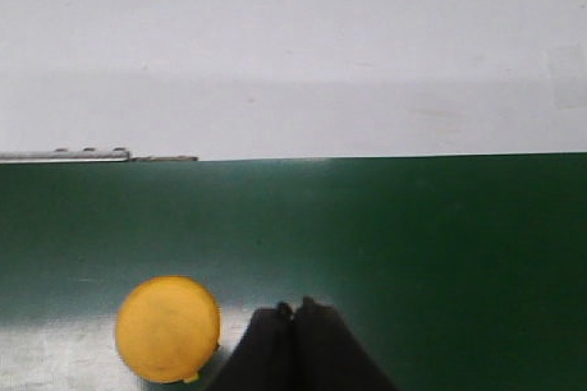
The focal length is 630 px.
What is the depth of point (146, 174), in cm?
31.7
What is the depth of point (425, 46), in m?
0.440
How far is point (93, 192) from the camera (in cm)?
31.1
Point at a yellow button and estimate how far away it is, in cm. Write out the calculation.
Location: (169, 314)
Edges: (167, 276), (167, 382)
Span in pixels = 382 - 276 = 106 px
True span ≈ 4.0 cm
Distance from the camera = focal length · true span / span in pixels = 630 · 4.0 / 106 = 23.8 cm
